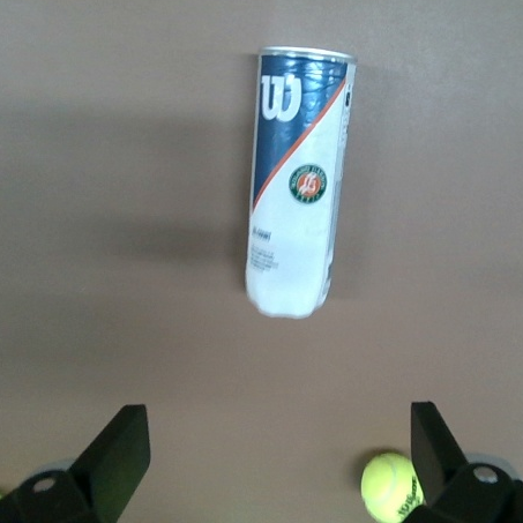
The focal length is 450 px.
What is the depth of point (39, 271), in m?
0.426
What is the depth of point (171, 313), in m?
0.445
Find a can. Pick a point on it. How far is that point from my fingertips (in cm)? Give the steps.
Where the fingertips would meet: at (280, 410), depth ≈ 16.4 cm
Can: at (305, 83), depth ≈ 31.5 cm
Forward = object depth − fingertip depth = 31.5 − 16.4 = 15.1 cm
Right of the fingertips ≈ 0.8 cm
Down from the fingertips ≈ -17.6 cm
Straight-line distance = √(forward² + right² + down²) = √(15.1² + 0.8² + (-17.6)²) = 23.2 cm
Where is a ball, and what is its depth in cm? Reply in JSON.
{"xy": [390, 485], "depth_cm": 46.2}
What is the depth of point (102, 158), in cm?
39.3
